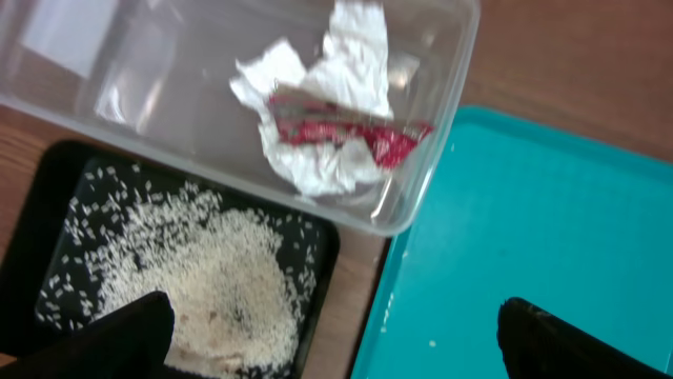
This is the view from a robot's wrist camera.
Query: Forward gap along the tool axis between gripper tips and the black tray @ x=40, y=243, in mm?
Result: 193 mm.
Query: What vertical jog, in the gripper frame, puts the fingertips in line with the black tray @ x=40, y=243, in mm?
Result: Down 113 mm.
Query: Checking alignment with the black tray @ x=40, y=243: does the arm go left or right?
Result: Left.
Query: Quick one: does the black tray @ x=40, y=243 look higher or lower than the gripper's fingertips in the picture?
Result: Higher.
